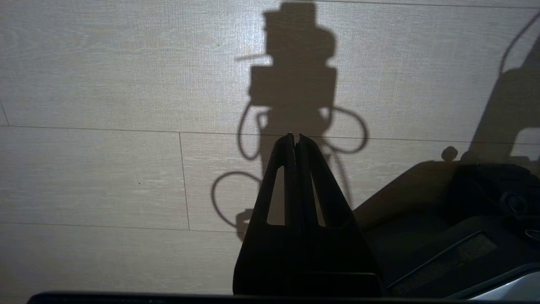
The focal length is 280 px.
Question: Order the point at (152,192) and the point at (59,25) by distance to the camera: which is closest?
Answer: point at (59,25)

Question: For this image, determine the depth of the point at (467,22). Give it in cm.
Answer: 37.9

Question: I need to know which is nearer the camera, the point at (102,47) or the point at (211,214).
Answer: point at (102,47)

